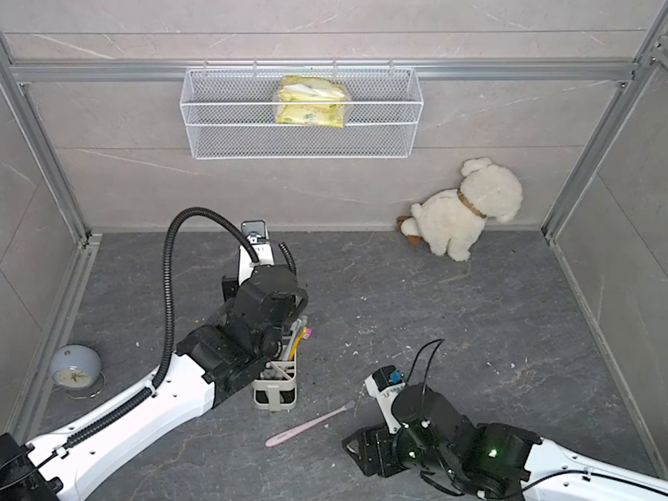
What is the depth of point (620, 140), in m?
1.037
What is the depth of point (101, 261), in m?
1.179
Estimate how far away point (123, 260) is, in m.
1.177
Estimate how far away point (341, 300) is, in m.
1.100
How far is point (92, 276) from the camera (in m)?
1.149
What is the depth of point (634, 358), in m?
1.003
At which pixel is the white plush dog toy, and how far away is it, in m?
(450, 222), 1.116 m
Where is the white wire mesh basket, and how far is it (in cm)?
(255, 112), 91.7 cm
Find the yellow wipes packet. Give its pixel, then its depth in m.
(304, 100), 0.895 m
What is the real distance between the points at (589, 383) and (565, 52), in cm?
63.9
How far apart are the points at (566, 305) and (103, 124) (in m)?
1.087
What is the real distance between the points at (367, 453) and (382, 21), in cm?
73.0
